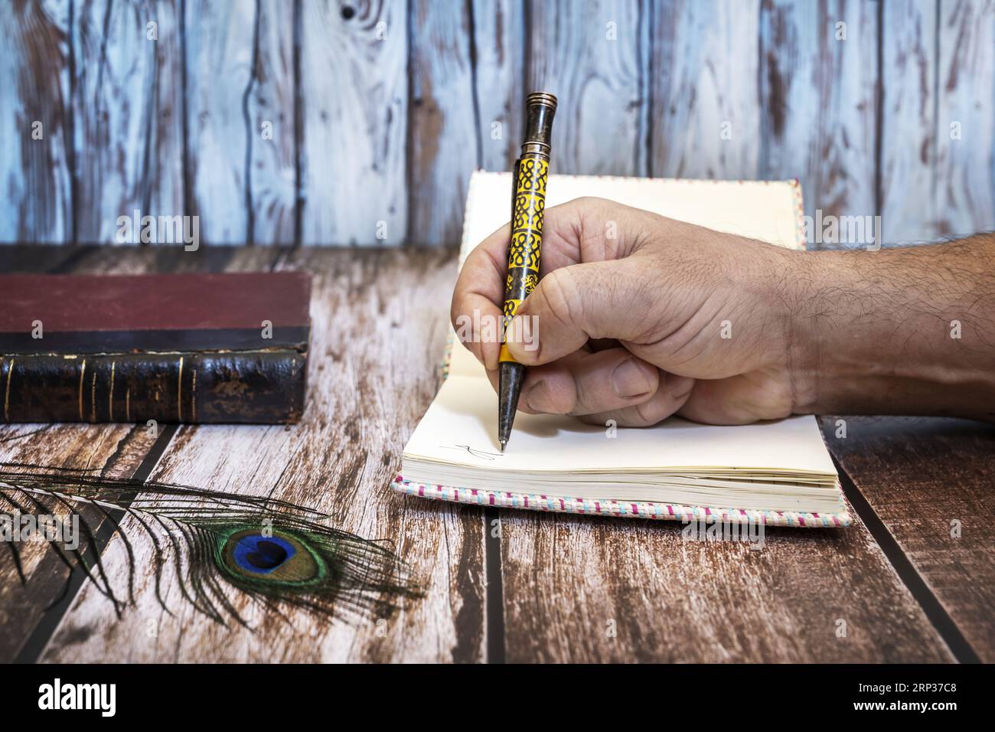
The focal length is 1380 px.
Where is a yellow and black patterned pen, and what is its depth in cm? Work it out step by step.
Location: (524, 245)
Opposite edges: (500, 448), (539, 93)
Span in the image = √((539 − 500)² + (448 − 93)²) = 357 px
Physical span ≈ 11.7 cm
Distance from the camera = focal length × physical span / span in the image = 1380 × 11.7 / 357 = 45.2 cm
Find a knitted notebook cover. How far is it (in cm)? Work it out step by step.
Location: (695, 214)
Opposite edges: (599, 513), (667, 182)
Span in the image = √((667 − 599)² + (513 − 182)²) = 338 px
Physical span ≈ 13.5 cm
Distance from the camera = focal length × physical span / span in the image = 1380 × 13.5 / 338 = 55.1 cm
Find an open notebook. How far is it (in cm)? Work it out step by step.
Location: (633, 454)
Opposite edges: (406, 446), (812, 418)
Span in the image = √((812 − 406)² + (446 − 418)²) = 407 px
Physical span ≈ 12.8 cm
Distance from the camera = focal length × physical span / span in the image = 1380 × 12.8 / 407 = 43.4 cm
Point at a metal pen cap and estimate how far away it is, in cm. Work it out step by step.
Location: (538, 123)
Opposite edges: (534, 153), (543, 92)
Span in the image = √((543 − 534)² + (153 − 92)²) = 62 px
Physical span ≈ 2.0 cm
Distance from the camera = focal length × physical span / span in the image = 1380 × 2.0 / 62 = 44.5 cm
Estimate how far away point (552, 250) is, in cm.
47.7
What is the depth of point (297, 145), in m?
0.690
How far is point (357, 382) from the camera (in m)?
0.533
